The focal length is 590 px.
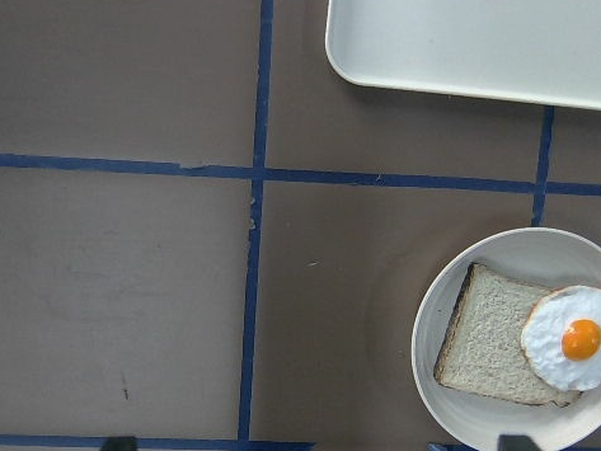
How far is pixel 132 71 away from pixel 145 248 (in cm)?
14.2

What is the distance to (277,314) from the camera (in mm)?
500

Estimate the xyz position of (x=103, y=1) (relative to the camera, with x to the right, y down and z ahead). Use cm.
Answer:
(-15.3, -17.4, 45.5)

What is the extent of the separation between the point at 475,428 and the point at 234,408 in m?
0.209

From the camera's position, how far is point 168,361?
49.4cm

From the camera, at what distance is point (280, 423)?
51.2 centimetres

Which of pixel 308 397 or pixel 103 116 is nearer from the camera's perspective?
pixel 103 116

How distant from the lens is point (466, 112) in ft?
1.634

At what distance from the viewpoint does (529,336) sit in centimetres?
49.9

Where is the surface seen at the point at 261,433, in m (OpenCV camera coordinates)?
(-0.035, 0.183, 0.511)

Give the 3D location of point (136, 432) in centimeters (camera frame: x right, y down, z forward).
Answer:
(-14.2, 17.9, 49.8)

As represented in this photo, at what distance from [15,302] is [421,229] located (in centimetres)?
34.4

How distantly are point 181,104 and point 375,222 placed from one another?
0.614 feet

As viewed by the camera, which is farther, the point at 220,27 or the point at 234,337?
the point at 234,337

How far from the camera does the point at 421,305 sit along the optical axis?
0.484m

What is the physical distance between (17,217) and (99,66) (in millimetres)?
139

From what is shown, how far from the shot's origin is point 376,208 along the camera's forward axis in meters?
0.499

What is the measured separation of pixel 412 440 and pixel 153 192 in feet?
1.029

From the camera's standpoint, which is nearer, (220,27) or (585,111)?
(220,27)

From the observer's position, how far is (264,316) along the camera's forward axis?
49.9cm

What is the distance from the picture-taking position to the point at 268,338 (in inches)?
19.76
